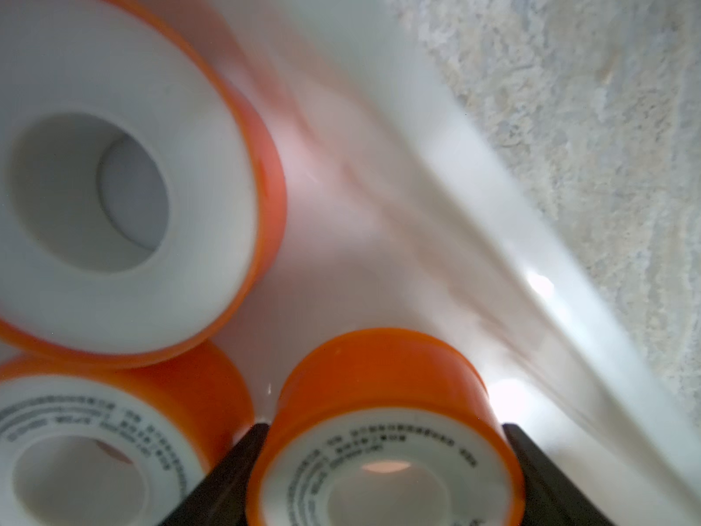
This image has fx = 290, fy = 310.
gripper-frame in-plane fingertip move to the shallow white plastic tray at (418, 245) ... right: 1.1 cm, up: 5.0 cm
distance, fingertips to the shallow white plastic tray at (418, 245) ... 5.8 cm
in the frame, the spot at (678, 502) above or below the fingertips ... below
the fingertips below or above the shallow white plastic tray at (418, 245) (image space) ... below
